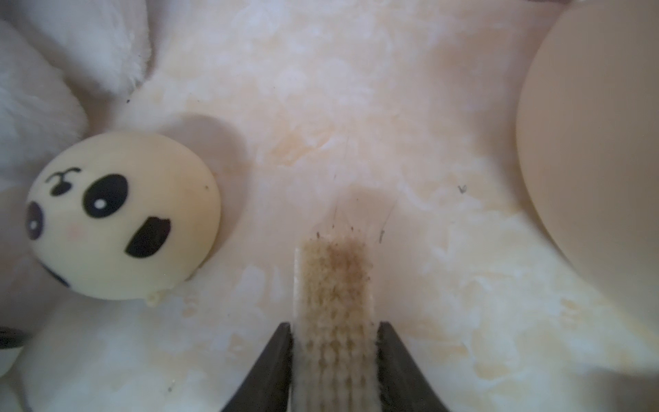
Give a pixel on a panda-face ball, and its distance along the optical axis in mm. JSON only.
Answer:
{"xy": [121, 214], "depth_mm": 81}

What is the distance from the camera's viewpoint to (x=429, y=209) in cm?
11.8

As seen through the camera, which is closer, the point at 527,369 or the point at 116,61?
the point at 527,369

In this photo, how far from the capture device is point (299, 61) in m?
0.145

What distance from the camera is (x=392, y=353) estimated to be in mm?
76

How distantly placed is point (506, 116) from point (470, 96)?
2.2 centimetres

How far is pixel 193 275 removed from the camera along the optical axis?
0.376 ft

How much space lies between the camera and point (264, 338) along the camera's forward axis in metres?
0.106

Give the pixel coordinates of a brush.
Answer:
(335, 285)

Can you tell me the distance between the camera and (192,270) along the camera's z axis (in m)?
0.110

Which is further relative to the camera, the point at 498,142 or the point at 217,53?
the point at 217,53

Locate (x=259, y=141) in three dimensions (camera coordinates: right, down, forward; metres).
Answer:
(-0.042, -0.033, 0.132)

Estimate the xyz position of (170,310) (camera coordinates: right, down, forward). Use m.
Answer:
(-0.078, 0.048, 0.111)

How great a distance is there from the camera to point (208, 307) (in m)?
0.111

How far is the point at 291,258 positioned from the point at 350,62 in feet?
0.378

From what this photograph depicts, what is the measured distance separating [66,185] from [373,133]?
0.129 meters

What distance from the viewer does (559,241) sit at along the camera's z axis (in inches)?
4.04

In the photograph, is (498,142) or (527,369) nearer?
(527,369)

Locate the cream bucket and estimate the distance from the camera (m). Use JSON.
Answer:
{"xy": [599, 160], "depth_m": 0.073}

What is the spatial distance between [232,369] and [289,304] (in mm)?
35
